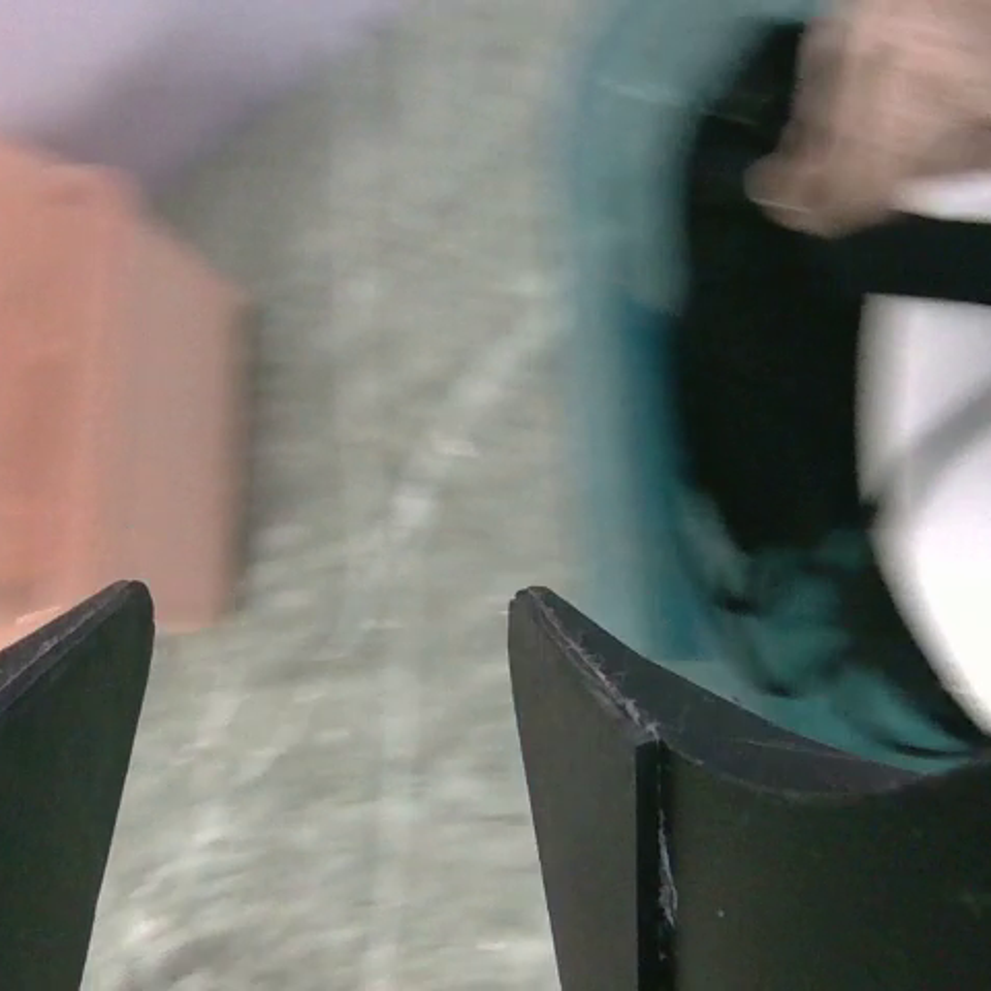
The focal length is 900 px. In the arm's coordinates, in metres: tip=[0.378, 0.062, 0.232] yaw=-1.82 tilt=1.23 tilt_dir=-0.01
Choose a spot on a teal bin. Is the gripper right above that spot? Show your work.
Teal bin: at (661, 52)
Spot straight below the gripper: (697, 685)
Offset right in the image: about 0.031 m (measured in the arm's xy plane; from this camera angle, the point appears left of the landing spot)
Offset up in the image: about 0.207 m
Image right, in the arm's axes = (cos(yaw), sin(yaw)) = (cos(-1.82), sin(-1.82)) = (-0.247, -0.969)
Image up, in the arm's axes = (-sin(yaw), cos(yaw)) = (0.969, -0.247)
Move = offset right * image right + offset up * image up = 0.031 * (-0.247, -0.969) + 0.207 * (0.969, -0.247) = (0.193, -0.081) m
Goal = tip + move = (0.378, 0.062) + (0.193, -0.081) = (0.571, -0.019) m
Distance to move = sqrt(0.193^2 + (-0.081)^2) = 0.209 m
Lined up (within 0.02 m)? 0.209 >= 0.02, so no
